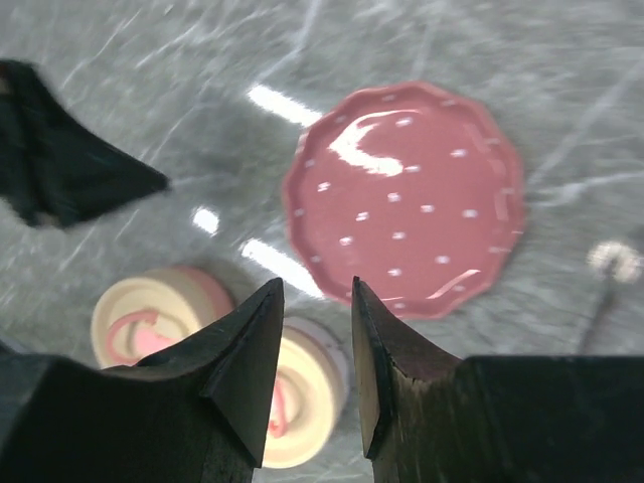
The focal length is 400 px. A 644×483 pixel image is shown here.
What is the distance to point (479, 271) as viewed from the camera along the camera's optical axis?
0.321 meters

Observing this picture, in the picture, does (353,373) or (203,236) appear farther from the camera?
(203,236)

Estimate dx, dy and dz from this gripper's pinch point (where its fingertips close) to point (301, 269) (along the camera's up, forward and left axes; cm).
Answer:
(-1.0, 22.8, 2.1)

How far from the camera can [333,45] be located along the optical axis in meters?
0.353

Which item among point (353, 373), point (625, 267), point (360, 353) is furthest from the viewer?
point (353, 373)

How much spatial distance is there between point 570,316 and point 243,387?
313 mm

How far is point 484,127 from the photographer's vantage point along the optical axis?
306mm

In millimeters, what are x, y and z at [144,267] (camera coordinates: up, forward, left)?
(-30, 426, 200)

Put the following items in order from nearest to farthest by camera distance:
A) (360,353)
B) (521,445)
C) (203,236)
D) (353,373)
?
(521,445)
(360,353)
(353,373)
(203,236)

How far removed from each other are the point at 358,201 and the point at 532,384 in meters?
0.318

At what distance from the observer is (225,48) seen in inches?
15.01

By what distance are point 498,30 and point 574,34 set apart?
55 mm

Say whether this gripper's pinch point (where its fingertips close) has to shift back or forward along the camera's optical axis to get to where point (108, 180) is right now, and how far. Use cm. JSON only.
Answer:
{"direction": "forward", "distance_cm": 12.6}

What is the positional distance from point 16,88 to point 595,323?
0.427 meters

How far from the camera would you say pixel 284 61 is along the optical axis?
0.367 meters

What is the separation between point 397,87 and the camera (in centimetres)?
31.9

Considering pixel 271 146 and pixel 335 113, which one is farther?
pixel 271 146

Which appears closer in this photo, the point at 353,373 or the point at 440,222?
the point at 440,222

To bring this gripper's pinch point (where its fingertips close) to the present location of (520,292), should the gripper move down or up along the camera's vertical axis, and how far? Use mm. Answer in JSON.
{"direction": "down", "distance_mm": 25}

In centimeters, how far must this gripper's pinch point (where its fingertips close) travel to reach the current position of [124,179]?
20.5

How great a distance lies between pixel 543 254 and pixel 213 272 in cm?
30.4

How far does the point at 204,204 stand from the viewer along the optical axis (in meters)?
0.400

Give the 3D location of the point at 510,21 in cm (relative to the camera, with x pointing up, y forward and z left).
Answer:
(17.4, 31.3, -14.5)

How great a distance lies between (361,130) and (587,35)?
185 mm

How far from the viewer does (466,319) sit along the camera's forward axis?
34.0cm

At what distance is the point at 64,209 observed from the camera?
0.249m

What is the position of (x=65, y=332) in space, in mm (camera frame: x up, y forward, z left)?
(-110, 464, 311)
